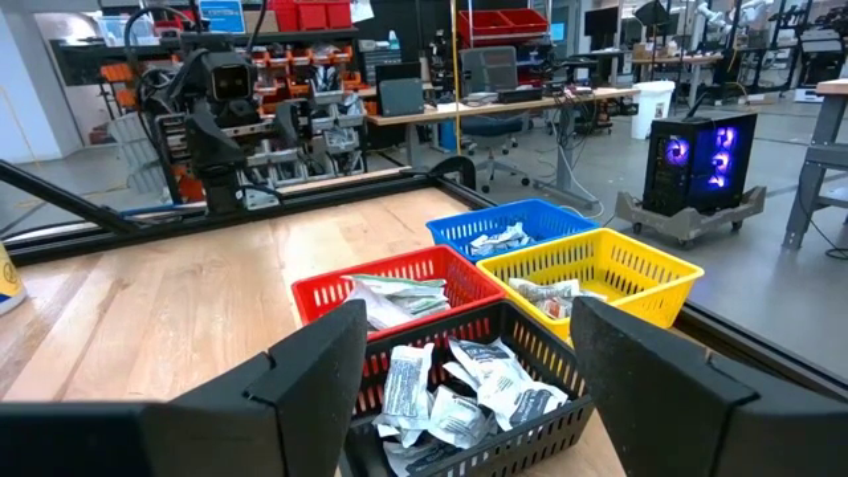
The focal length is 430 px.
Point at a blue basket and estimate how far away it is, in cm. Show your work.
Pixel: (549, 223)
Opposite edges: (438, 244), (572, 214)
Span in the image = sqrt((572 - 438)^2 + (244 - 214)^2) = 137 px
Real span: about 15.4 cm
Distance = focal length * real span / span in the image = 430 * 15.4 / 137 = 48.3 cm
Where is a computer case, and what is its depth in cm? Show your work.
Pixel: (698, 153)
Opposite edges: (699, 118), (699, 211)
Span in the image = 211 - 118 = 93 px
Real span: about 49.4 cm
Distance = focal length * real span / span in the image = 430 * 49.4 / 93 = 228.4 cm
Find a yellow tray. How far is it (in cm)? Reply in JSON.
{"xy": [643, 278], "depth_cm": 38.8}
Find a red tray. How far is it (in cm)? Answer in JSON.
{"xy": [431, 264], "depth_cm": 42.1}
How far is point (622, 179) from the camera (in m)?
3.216
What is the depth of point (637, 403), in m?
0.079
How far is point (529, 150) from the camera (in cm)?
428.8
